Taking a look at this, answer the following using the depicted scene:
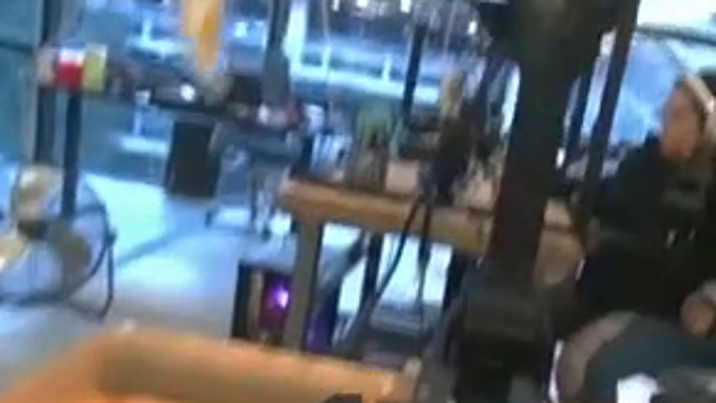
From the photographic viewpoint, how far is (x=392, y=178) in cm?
214.1

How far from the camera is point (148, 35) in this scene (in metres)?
4.541

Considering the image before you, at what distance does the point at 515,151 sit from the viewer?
25.14 inches

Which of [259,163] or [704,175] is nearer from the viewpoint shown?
[704,175]

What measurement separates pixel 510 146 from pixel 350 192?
4.756 ft

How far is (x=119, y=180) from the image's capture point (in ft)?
14.823

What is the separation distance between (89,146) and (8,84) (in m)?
0.592

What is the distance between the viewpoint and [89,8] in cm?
457.1

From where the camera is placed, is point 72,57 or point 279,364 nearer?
point 279,364

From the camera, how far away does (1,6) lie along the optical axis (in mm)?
4634

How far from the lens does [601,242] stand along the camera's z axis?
1982 mm

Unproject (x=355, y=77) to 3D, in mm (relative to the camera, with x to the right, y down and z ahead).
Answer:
(2, -641, 4311)

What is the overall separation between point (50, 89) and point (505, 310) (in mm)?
4159

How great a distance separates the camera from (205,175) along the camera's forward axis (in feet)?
14.682

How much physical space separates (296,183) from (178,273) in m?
1.855

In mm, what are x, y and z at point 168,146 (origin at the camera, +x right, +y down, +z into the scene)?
(-997, -282, 4464)

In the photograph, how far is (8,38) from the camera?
4.653m

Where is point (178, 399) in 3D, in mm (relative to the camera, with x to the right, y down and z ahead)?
(-159, 178, 720)

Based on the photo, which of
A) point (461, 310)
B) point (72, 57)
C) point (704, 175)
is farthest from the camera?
point (72, 57)

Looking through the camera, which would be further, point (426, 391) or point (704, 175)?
point (704, 175)

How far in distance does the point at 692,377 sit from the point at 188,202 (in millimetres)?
3143

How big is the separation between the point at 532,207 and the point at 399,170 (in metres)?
1.509

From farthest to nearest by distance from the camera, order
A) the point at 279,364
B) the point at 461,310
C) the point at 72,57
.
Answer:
the point at 72,57 → the point at 279,364 → the point at 461,310
